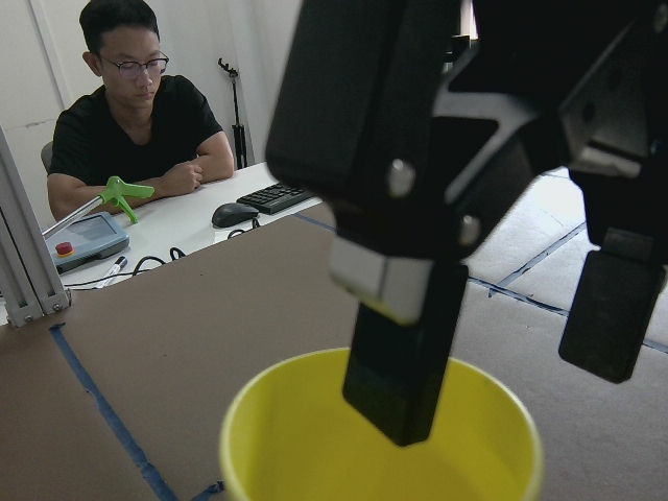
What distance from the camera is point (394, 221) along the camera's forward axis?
96mm

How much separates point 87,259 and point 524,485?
3.356ft

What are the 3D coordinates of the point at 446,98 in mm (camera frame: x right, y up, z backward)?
(25, 35, -109)

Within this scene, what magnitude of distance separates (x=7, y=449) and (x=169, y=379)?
0.140 metres

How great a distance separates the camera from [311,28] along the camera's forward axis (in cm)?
9.2

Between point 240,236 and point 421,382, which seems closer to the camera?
point 421,382

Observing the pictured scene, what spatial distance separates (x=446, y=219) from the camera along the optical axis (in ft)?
0.313

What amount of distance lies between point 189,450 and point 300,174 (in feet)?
1.179

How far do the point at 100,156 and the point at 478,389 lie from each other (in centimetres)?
135.6

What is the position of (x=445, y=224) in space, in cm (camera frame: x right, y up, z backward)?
(2.2, 0.6, -9.6)

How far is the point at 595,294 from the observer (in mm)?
157

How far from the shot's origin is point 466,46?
109 mm

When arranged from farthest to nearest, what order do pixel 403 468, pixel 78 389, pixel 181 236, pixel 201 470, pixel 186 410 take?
pixel 181 236 > pixel 78 389 > pixel 186 410 > pixel 201 470 > pixel 403 468

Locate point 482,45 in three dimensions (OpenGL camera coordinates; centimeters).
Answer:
(3.3, 4.7, -10.9)

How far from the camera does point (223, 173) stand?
4.654 feet

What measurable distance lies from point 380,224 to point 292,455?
74 mm

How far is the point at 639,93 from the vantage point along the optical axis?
0.350ft

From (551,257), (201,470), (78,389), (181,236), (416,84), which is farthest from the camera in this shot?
(181,236)

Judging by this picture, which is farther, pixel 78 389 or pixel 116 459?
pixel 78 389

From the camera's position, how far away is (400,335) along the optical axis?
0.114m

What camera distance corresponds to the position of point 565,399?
0.393 metres

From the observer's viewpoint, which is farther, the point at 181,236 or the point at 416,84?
the point at 181,236

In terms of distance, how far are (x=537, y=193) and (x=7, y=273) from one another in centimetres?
76.9
